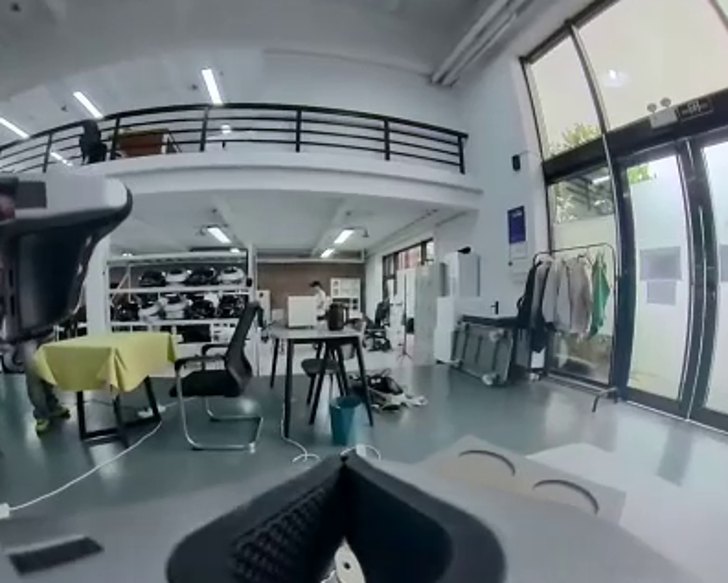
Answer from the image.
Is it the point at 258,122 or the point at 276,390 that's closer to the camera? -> The point at 276,390
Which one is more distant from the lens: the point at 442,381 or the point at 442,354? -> The point at 442,354
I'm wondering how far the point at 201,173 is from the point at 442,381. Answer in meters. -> About 3.79 metres
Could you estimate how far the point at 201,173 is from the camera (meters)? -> About 2.89 metres
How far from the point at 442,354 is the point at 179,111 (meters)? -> About 5.00 metres
